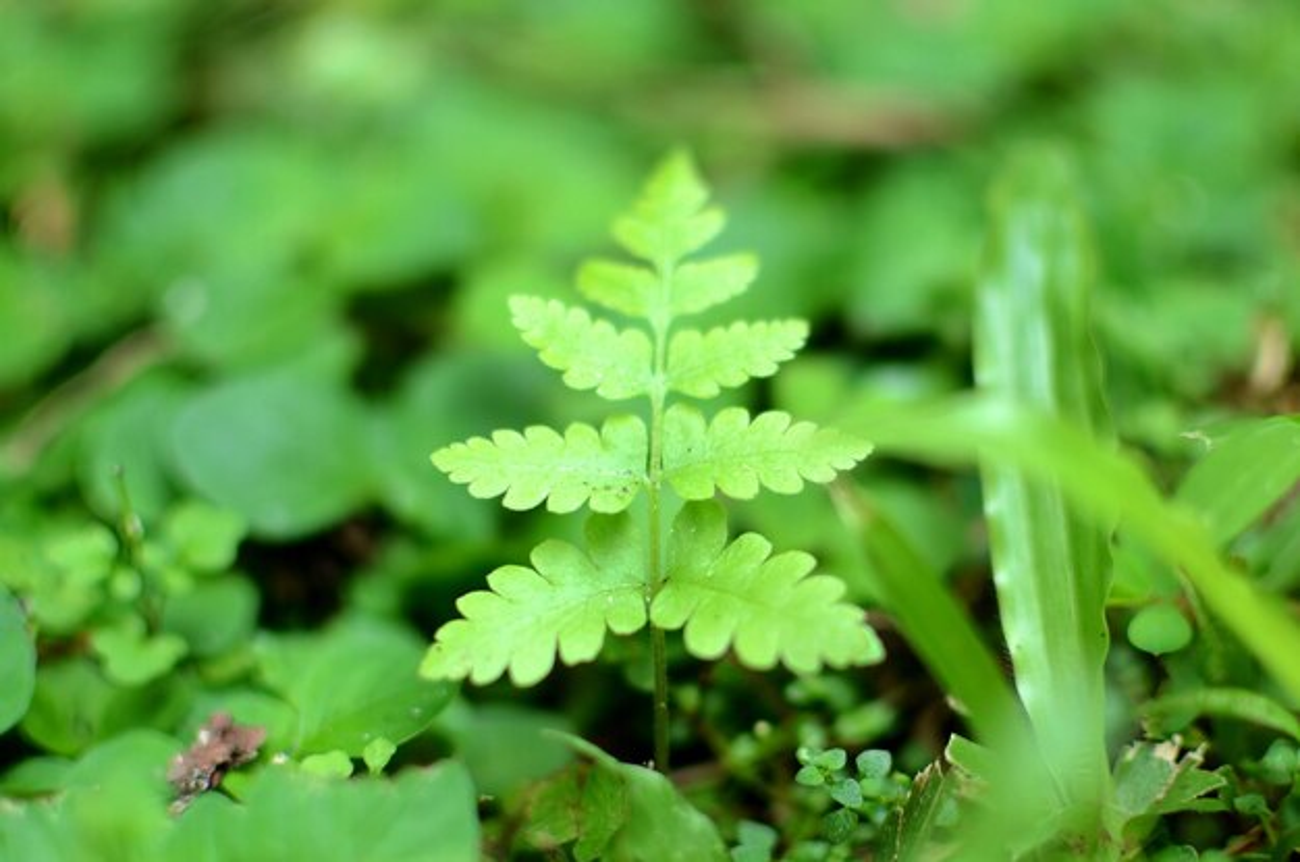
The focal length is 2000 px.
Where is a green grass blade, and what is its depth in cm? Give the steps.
Position in the image: (1031, 507)
Opposite edges: (1024, 158), (1087, 831)
Size in the image = sqrt((1087 - 1024)**2 + (831 - 158)**2) = 676 px
Physical size ~ 7.7 cm
Distance from the camera = focal length * physical size / size in the image = 2000 * 7.7 / 676 = 22.8 cm
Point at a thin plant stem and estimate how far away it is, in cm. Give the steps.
Position in the image: (655, 539)
Opposite edges: (659, 268), (663, 771)
Size in the image = sqrt((663 - 659)**2 + (771 - 268)**2) = 503 px
Physical size ~ 5.3 cm
Distance from the camera = focal length * physical size / size in the image = 2000 * 5.3 / 503 = 21.1 cm
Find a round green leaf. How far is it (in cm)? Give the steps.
Position in the image: (277, 451)
Opposite edges: (173, 428), (370, 472)
Size in the image = sqrt((370 - 173)**2 + (472 - 428)**2) = 202 px
Physical size ~ 2.8 cm
Distance from the camera = focal length * physical size / size in the image = 2000 * 2.8 / 202 = 27.7 cm
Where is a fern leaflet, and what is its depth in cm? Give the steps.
Position in the image: (756, 601)
Opposite edges: (669, 557), (879, 659)
Size in the image = sqrt((879 - 669)**2 + (659 - 557)**2) = 233 px
Physical size ~ 2.3 cm
Distance from the camera = focal length * physical size / size in the image = 2000 * 2.3 / 233 = 19.7 cm
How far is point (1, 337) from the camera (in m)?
0.311
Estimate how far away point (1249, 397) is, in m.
0.291
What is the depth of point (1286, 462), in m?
0.222
